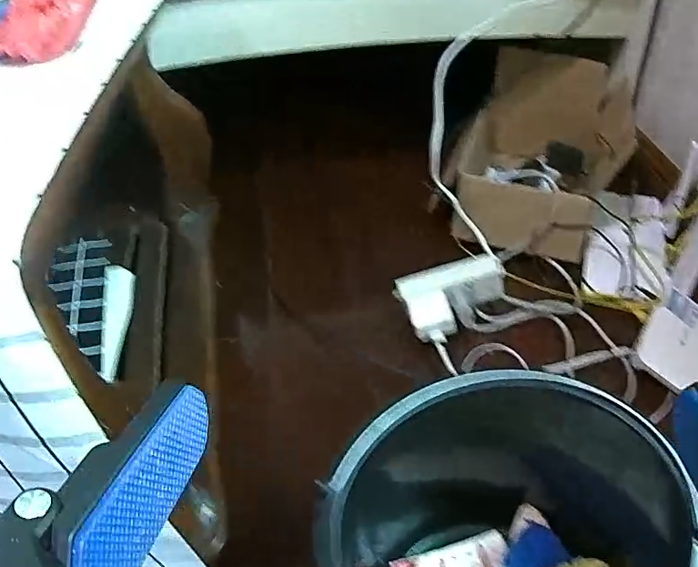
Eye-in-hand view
The surface at 171,260 — depth?
=> About 27.7 inches.
The surface at 111,11 — depth?
=> About 16.0 inches.
The surface at 67,439 — depth?
=> About 10.3 inches.
The surface at 367,462 — depth?
=> About 13.6 inches.
The surface at 519,225 — depth?
=> About 29.6 inches.
The surface at 400,420 — depth?
=> About 14.1 inches.
In three-dimensional space, how far apart are the surface at 400,420 and the surface at 111,11?
=> I'd say 15.7 inches.
Please report the distance between the lens and the surface at 682,369.
=> It's about 23.1 inches away.
